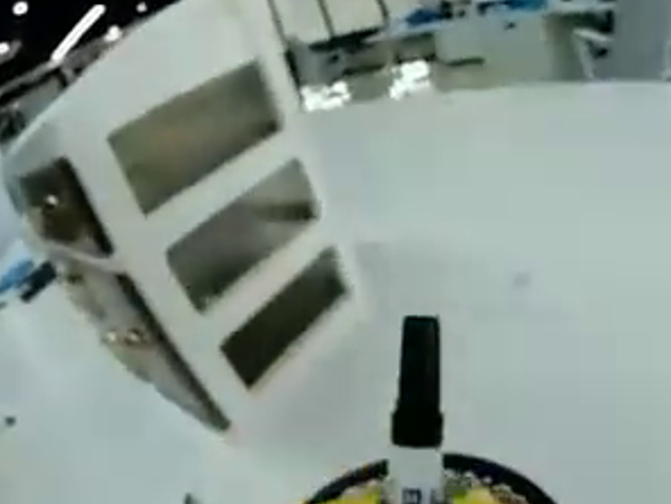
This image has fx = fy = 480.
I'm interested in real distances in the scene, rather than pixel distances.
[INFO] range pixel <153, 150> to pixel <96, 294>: 5.0 inches
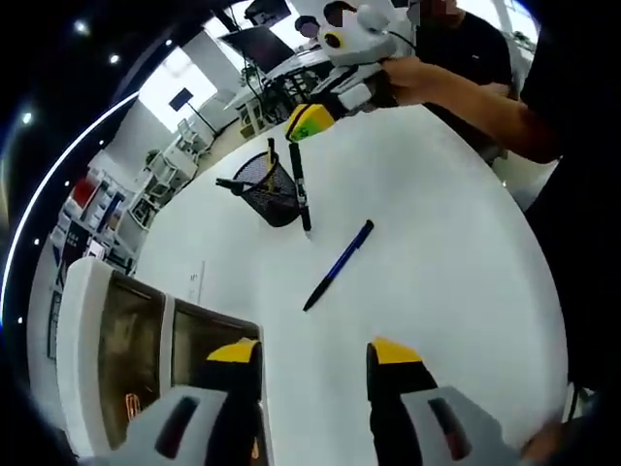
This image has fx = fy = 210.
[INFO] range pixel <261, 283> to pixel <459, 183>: 13.1 inches
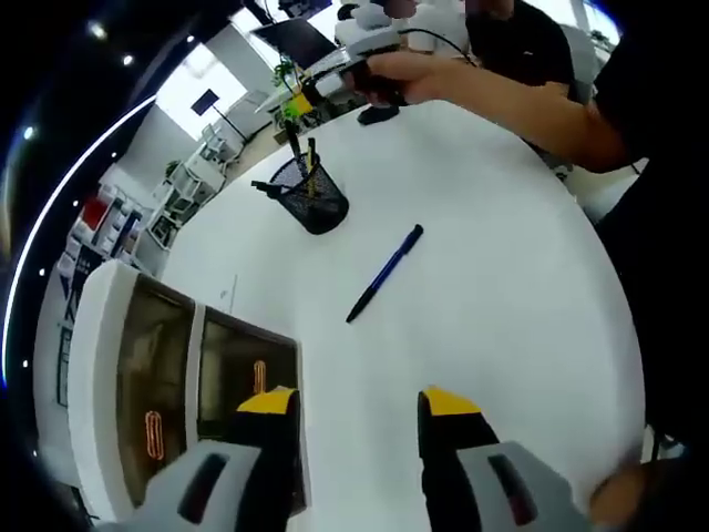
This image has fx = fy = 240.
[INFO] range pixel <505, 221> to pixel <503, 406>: 7.9 inches
